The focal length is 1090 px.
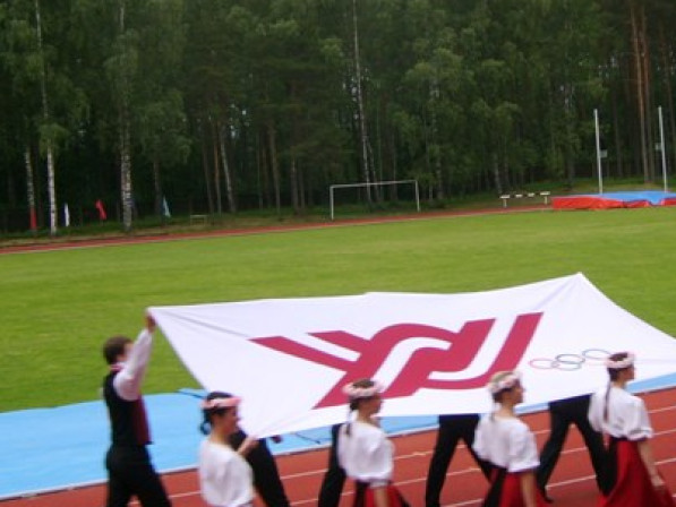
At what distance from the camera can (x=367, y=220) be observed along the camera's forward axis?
57.3 meters

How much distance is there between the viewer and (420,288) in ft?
78.1

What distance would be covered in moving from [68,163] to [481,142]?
82.6 ft

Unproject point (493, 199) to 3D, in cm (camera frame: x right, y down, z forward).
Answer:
(941, -326, 6576)

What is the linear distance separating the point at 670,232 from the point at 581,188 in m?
32.6

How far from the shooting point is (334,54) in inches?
2351

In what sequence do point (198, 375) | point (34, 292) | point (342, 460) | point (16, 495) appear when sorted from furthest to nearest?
point (34, 292)
point (16, 495)
point (198, 375)
point (342, 460)

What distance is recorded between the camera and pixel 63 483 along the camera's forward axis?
33.1 feet

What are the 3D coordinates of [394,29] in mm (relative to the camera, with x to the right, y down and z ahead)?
(3327, -13141, 63763)

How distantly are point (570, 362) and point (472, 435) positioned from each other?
1093mm

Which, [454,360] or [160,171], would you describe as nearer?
[454,360]

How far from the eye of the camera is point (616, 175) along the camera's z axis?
76451mm

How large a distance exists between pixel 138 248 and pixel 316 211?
24.6 m

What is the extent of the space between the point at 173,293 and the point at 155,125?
29.5 metres

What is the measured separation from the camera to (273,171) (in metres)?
66.8

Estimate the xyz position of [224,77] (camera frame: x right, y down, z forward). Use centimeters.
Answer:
(-642, -999, 6160)

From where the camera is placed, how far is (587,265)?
1042 inches

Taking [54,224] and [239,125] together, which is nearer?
[54,224]

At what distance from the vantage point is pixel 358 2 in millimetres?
62900

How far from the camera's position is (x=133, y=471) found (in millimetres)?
7321

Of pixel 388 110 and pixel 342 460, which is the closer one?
pixel 342 460

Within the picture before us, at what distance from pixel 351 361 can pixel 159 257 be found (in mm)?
29215

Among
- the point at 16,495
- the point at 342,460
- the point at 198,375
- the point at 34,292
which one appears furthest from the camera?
the point at 34,292
